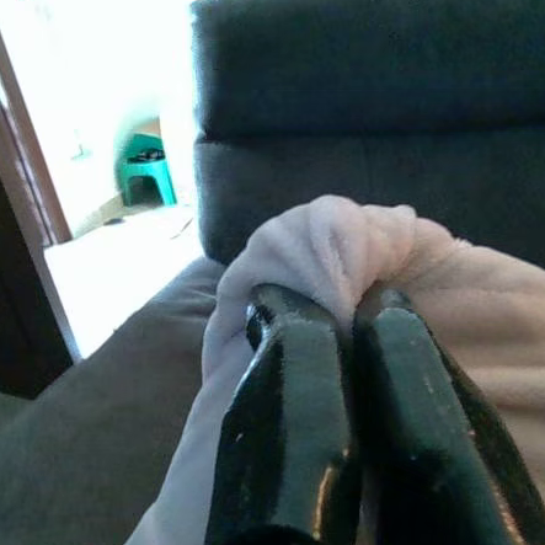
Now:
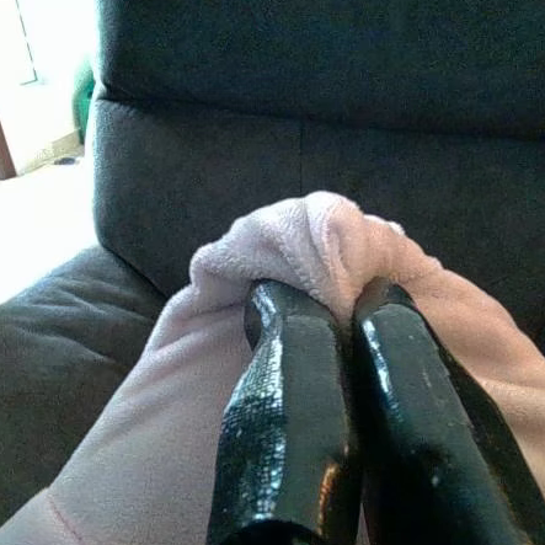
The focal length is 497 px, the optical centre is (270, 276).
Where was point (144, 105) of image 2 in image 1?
[236, 141]
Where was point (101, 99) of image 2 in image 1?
[200, 142]
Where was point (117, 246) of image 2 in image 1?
[222, 255]
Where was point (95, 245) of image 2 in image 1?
[200, 259]
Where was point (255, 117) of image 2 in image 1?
[326, 138]
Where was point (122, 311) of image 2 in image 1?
hidden
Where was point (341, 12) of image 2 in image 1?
[387, 51]
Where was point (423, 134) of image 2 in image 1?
[460, 132]
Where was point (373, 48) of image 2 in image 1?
[415, 73]
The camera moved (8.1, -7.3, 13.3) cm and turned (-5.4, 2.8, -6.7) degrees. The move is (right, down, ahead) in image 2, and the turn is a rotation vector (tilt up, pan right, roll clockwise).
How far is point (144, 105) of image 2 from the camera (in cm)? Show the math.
In image 1: (236, 141)
Lens distortion: small
Without the rotation = (236, 141) rotated by (5.4, -2.8, 6.7) degrees = (229, 84)
Parallax in x = 229 - 144 = 85 px
Pixels from centre = 229 - 270 = -41 px
Depth = (focal length * move right - pixels from centre * move ahead) / parallax = (497 * 8.1 - (-41) * 13.3) / 85 = (4025.7 - (-545.3)) / 85 = 4571 / 85 = 53.8 cm
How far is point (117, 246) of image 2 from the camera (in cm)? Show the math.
In image 1: (222, 255)
Lens distortion: small
Without the rotation = (222, 255) rotated by (5.4, -2.8, 6.7) degrees = (202, 201)
Parallax in x = 202 - 117 = 85 px
Pixels from centre = 202 - 270 = -68 px
Depth = (focal length * move right - pixels from centre * move ahead) / parallax = (497 * 8.1 - (-68) * 13.3) / 85 = (4025.7 - (-904.4)) / 85 = 4930.1 / 85 = 58.0 cm
